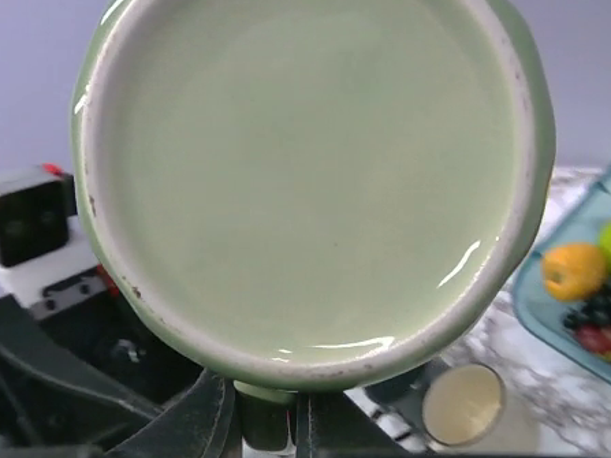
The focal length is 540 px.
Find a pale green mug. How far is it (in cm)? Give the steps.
Location: (313, 133)
Opposite edges: (75, 171), (550, 171)
Size in pixels = 550 − 75 = 475 px
True size ≈ 7.5 cm
Depth = focal length × true size ÷ size in pixels = 540 × 7.5 ÷ 475 = 8.5 cm
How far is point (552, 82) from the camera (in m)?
0.618
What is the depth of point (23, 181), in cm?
26.6
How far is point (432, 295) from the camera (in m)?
0.087
